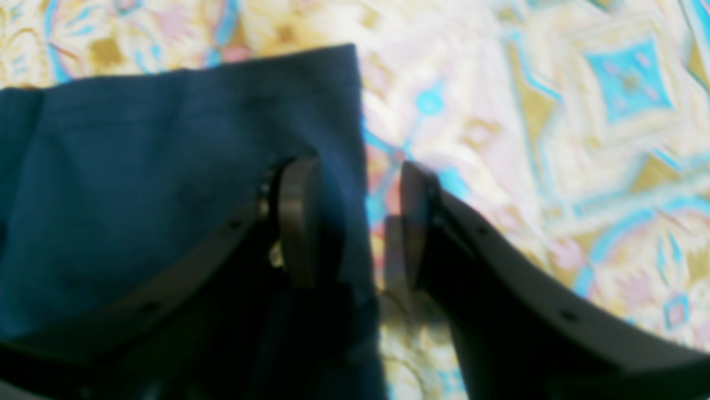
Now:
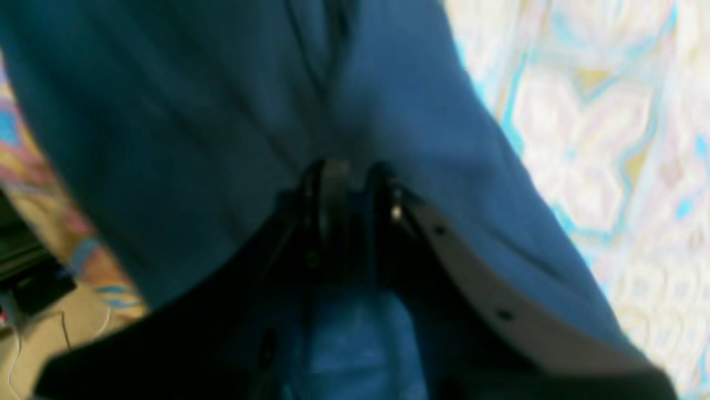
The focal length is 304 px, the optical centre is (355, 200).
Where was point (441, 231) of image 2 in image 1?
on the gripper
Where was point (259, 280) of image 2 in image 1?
on the gripper
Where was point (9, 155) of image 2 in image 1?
out of view
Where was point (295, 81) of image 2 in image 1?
out of view
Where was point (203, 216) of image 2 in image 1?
out of view
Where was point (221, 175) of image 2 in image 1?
out of view
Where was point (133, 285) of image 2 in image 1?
out of view
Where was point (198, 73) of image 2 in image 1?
out of view
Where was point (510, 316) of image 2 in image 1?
on the gripper
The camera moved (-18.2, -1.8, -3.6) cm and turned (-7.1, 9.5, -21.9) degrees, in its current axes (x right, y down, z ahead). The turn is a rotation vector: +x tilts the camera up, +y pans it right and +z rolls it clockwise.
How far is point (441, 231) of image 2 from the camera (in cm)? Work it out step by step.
In image 1: it moves with the camera, so can't triangulate
Depth by eye ~ 8.1 cm
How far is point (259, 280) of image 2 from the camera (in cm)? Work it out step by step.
In image 1: it moves with the camera, so can't triangulate
Depth by eye ~ 6.5 cm
